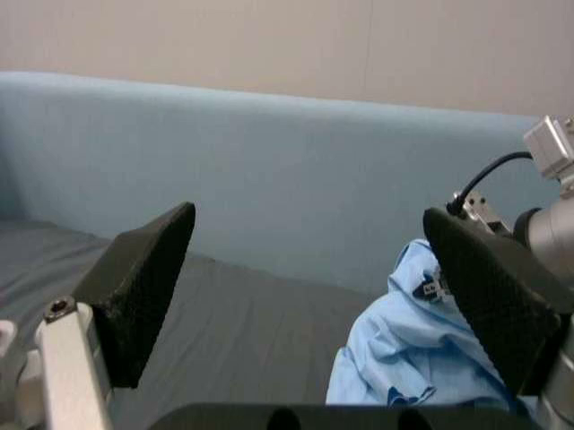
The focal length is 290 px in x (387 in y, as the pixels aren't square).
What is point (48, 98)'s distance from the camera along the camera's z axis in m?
0.607

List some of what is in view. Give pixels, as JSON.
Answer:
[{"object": "shirt", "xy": [404, 359]}]

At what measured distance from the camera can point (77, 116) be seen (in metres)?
0.611

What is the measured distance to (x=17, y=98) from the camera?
2.047 feet
